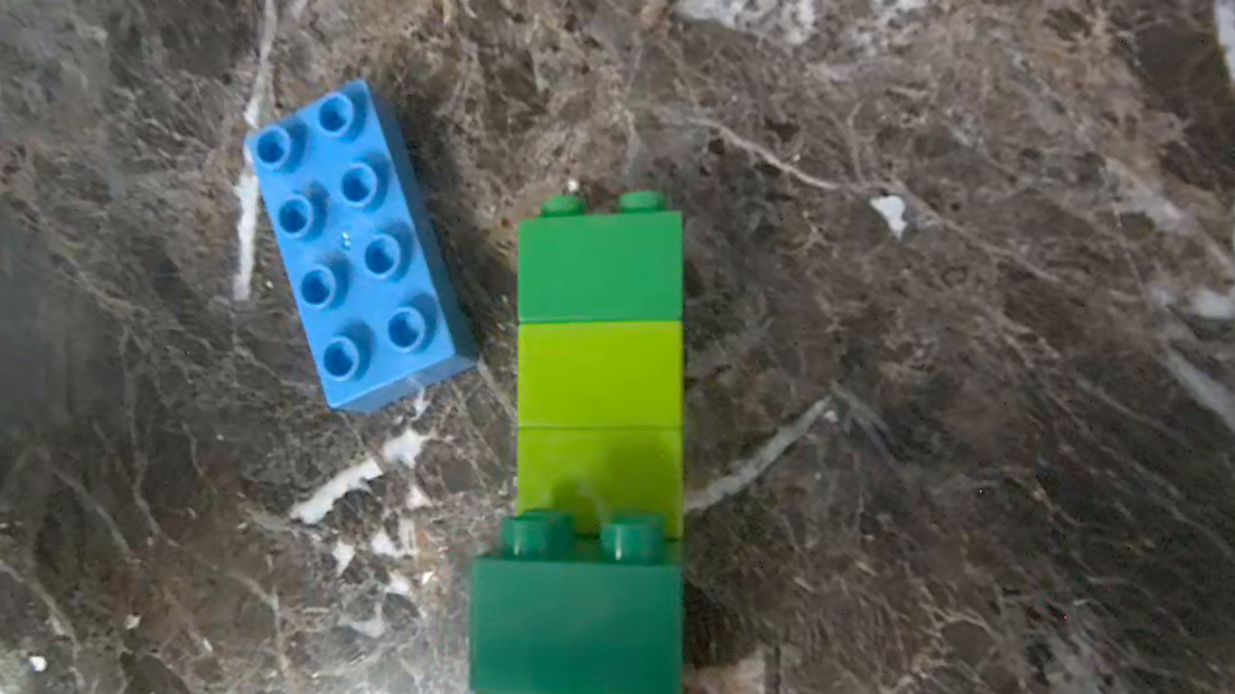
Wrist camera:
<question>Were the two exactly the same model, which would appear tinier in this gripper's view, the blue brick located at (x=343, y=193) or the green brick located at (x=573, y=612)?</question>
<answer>the blue brick</answer>
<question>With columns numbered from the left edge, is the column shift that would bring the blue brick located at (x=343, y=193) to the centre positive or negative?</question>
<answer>positive</answer>
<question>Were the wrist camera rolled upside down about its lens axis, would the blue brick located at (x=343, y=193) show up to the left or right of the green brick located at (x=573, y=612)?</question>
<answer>right</answer>
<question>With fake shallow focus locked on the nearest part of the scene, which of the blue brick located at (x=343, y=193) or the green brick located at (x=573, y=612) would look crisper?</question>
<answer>the green brick</answer>
